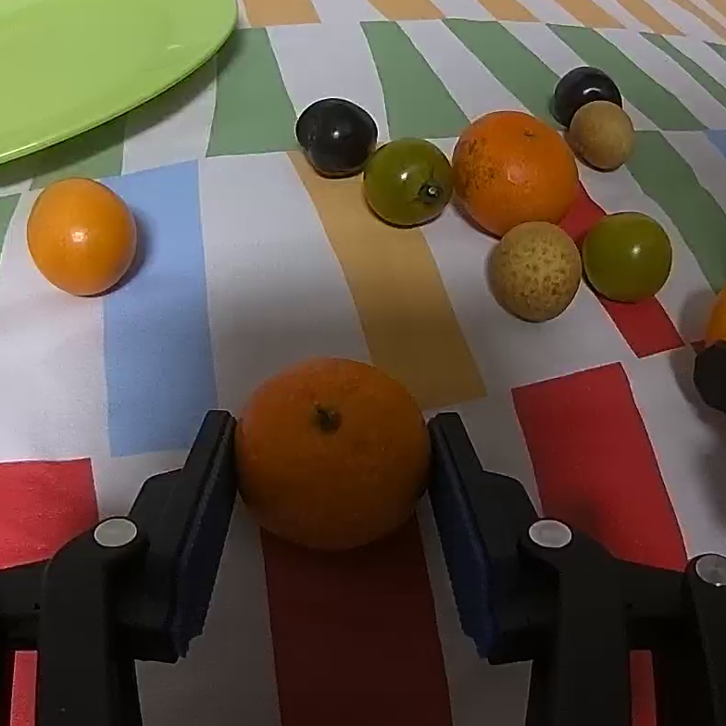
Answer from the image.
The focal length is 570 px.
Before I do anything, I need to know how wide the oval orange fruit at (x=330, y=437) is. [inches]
1.4 inches
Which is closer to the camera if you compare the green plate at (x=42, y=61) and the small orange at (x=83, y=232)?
It's the small orange.
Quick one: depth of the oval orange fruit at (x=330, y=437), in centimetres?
The camera is 9.7 centimetres from the oval orange fruit at (x=330, y=437).
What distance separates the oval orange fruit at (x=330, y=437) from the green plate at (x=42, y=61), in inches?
approx 10.1 inches
